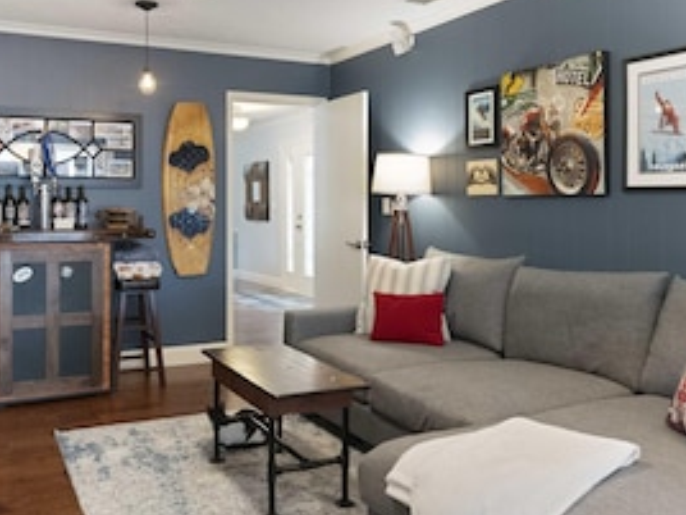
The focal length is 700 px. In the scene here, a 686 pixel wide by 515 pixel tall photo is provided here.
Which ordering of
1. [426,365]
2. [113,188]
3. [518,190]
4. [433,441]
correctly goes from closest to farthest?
[433,441] → [426,365] → [518,190] → [113,188]

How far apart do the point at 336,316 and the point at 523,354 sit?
3.66ft

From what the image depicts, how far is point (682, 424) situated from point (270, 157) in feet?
27.3

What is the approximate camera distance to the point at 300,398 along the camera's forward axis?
268 cm

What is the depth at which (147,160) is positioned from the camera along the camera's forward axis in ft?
17.3

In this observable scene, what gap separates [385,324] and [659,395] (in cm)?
143

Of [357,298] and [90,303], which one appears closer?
[90,303]

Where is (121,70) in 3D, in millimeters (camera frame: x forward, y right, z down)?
(5138, -1702, -1434)

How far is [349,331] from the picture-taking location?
414 cm

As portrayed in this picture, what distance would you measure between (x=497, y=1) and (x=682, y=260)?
191cm

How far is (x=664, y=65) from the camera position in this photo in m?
3.24

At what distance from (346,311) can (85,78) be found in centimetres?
268

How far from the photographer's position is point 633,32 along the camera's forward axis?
3.38 metres

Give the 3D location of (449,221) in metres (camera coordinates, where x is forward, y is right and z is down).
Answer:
(4.69, 0.69, -0.25)

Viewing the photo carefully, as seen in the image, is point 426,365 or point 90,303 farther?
point 90,303

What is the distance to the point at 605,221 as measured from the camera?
3.61 meters

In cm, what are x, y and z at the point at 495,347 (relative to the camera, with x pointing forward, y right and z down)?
(368, 77, 45)

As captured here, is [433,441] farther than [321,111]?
No

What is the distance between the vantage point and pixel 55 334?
4.38m

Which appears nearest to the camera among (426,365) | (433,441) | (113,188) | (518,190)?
(433,441)

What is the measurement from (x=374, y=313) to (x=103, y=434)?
5.29 ft

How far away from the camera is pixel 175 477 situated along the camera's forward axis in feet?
10.3

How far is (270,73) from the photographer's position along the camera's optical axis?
5.74 meters
